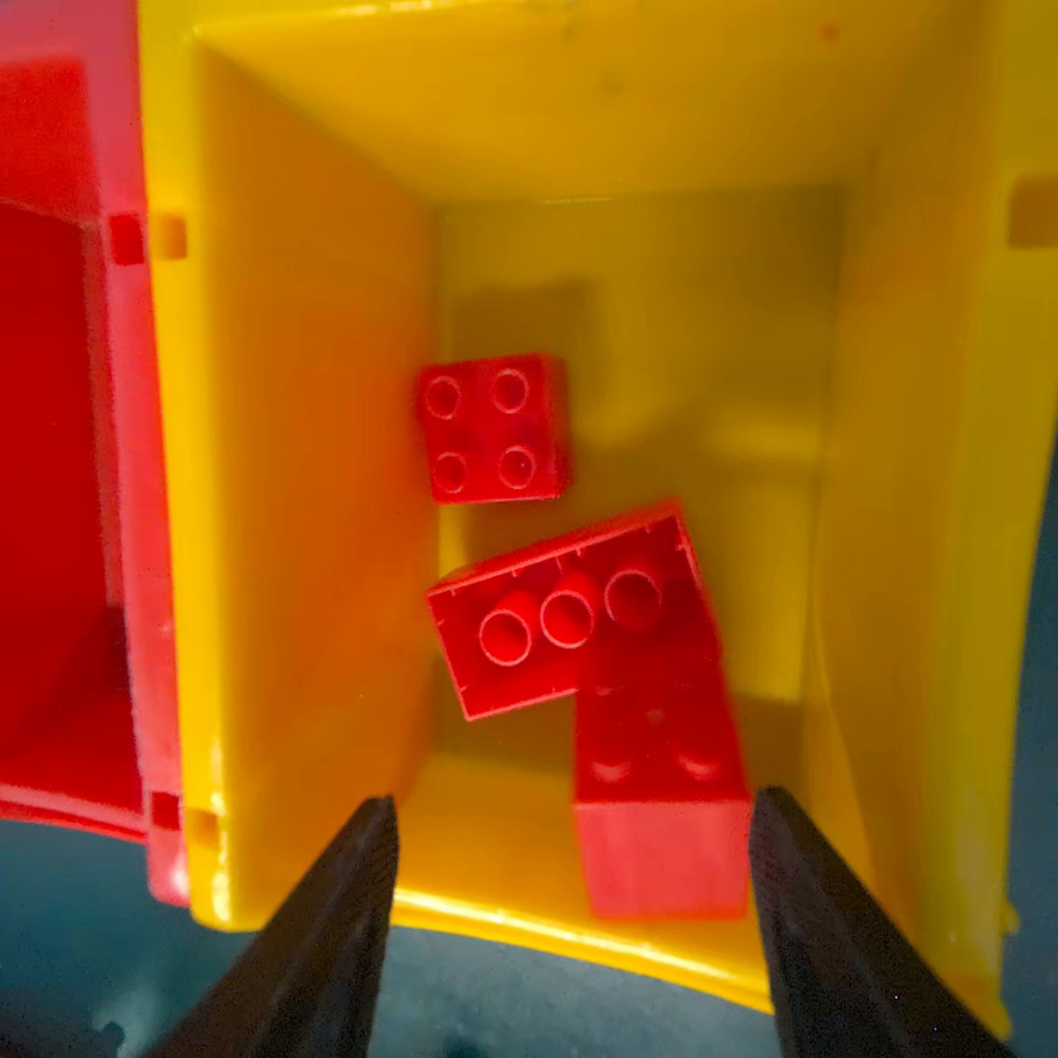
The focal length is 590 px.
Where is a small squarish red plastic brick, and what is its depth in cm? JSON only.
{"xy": [491, 406], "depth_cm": 13.4}
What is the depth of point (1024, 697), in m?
0.14
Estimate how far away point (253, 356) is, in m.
0.10
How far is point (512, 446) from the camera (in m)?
0.13
